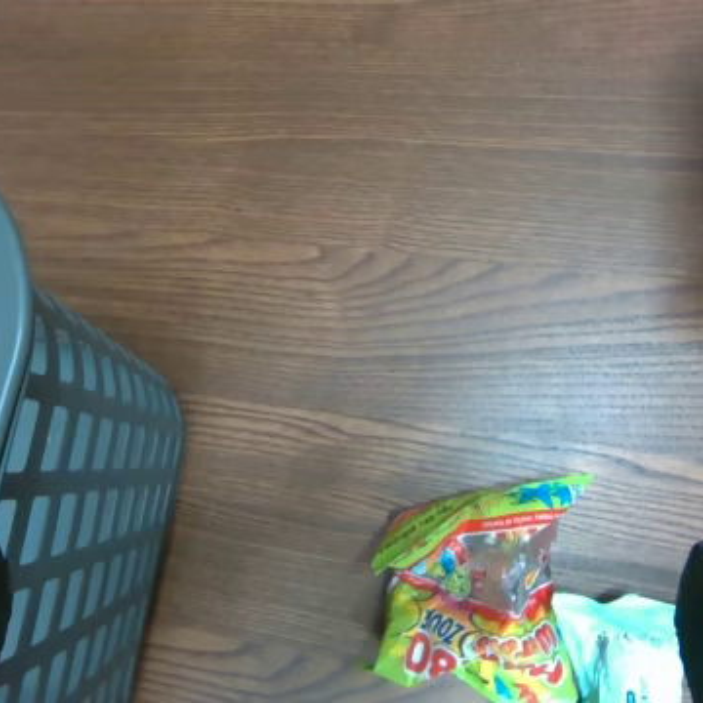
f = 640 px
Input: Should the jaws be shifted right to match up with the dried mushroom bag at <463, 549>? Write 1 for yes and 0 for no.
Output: 1
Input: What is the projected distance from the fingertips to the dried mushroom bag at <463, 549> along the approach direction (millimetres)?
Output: 222mm
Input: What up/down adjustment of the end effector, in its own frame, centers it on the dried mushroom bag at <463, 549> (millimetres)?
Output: 204mm down
